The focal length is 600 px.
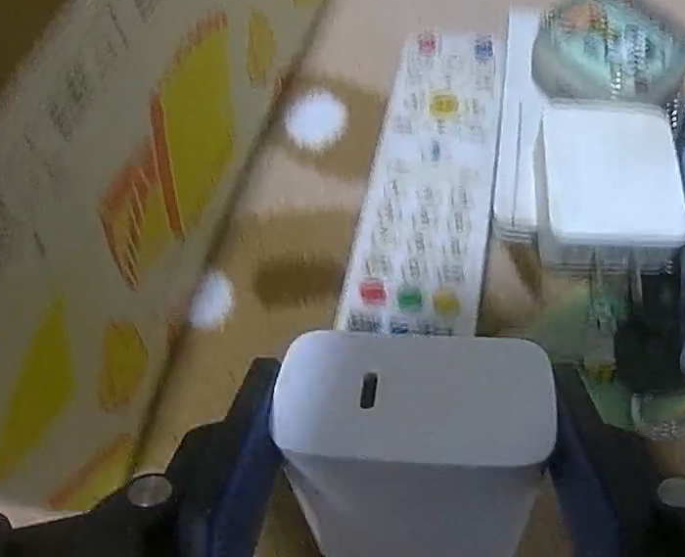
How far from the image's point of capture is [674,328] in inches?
6.64

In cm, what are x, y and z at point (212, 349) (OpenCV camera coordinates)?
(-4.6, 2.5, 20.9)

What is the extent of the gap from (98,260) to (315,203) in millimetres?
91

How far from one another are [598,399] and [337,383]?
0.339 feet

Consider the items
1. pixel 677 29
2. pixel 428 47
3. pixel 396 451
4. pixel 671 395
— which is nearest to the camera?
pixel 396 451

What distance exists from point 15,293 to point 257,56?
0.133 m

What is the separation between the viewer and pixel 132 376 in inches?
7.36

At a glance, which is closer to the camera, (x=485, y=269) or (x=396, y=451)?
(x=396, y=451)

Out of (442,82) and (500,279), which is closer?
(500,279)

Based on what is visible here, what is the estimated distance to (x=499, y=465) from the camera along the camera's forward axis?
96 mm

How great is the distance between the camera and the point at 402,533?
12.3 centimetres

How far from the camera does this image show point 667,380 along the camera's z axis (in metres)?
0.165

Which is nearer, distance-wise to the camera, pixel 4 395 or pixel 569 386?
pixel 569 386

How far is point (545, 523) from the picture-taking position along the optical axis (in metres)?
0.164

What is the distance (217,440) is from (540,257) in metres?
0.143

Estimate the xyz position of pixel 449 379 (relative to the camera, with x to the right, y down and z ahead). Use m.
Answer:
(0.019, 0.018, 0.108)

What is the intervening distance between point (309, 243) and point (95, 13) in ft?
0.368

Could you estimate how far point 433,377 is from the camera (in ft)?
0.355

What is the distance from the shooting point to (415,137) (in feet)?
0.702

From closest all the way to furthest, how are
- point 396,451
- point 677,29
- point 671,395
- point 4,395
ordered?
point 396,451, point 4,395, point 671,395, point 677,29

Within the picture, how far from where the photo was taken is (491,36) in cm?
24.7

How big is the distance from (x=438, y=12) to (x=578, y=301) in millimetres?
153

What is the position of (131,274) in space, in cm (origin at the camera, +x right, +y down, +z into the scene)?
(-6.5, 0.0, 17.8)
